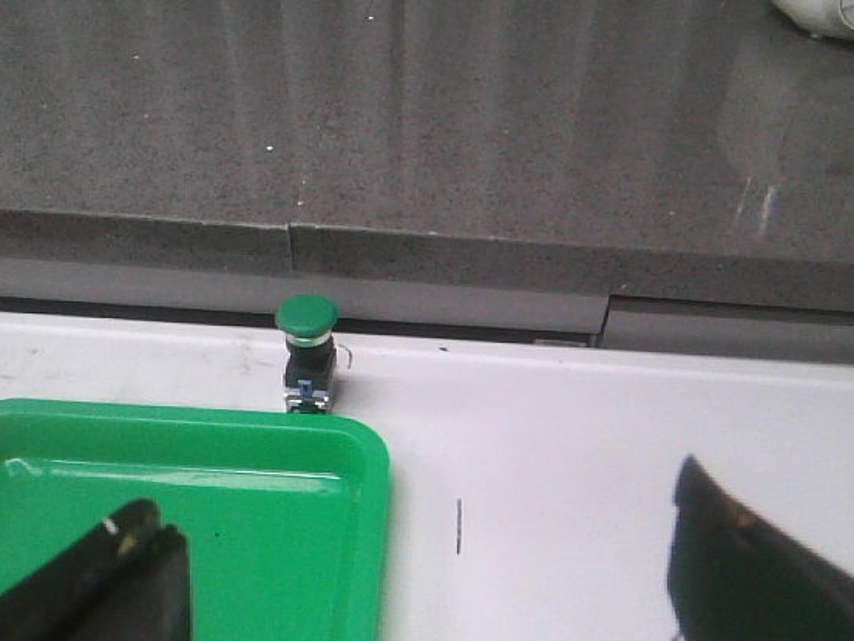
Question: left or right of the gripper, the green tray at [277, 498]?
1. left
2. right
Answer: 1

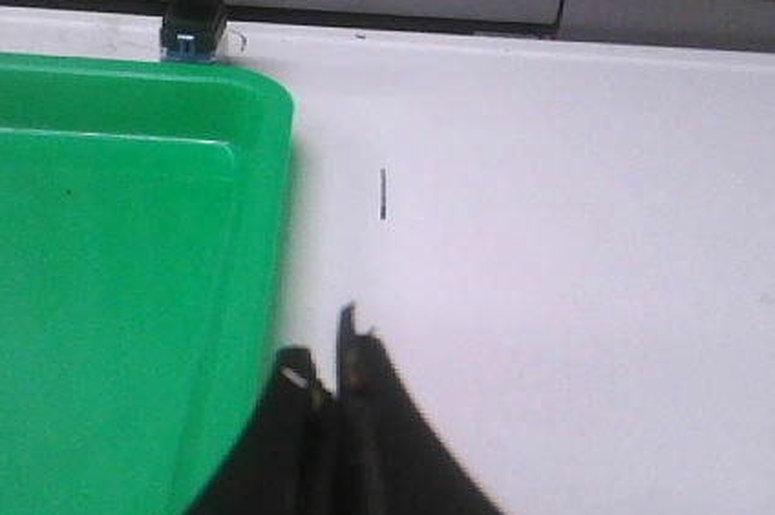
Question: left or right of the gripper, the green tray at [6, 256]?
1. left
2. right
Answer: 1

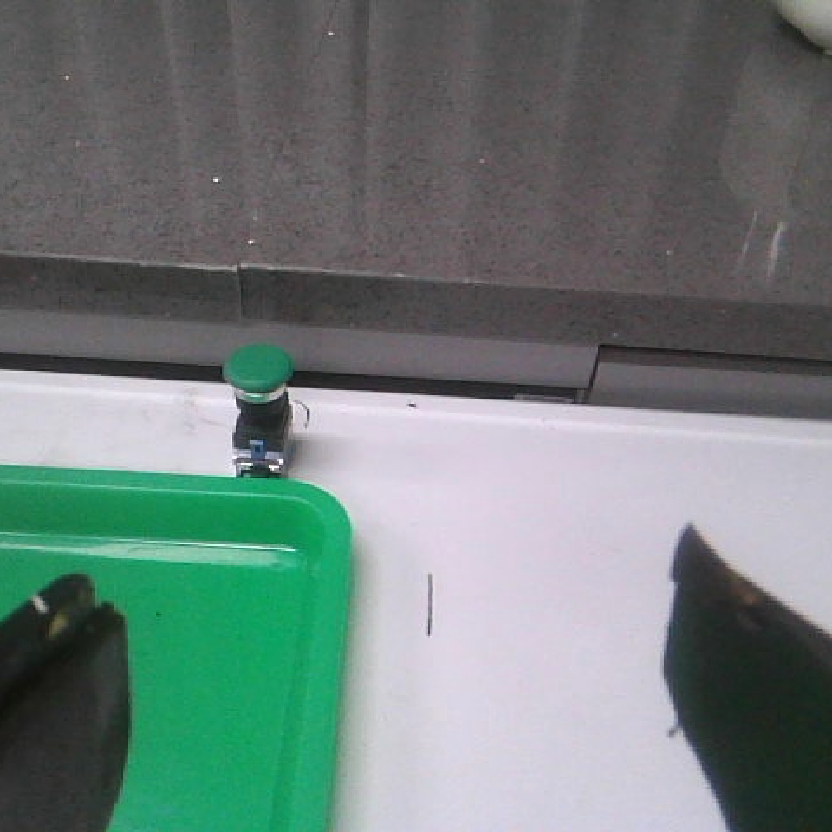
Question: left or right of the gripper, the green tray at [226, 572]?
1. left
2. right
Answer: 1

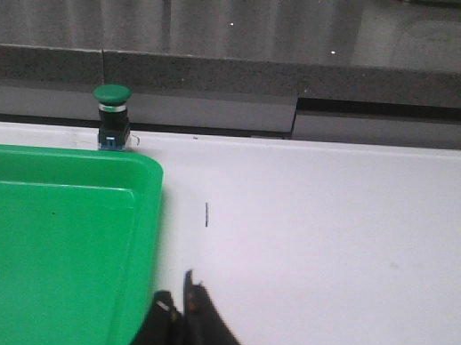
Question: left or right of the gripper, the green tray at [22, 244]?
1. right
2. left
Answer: 2

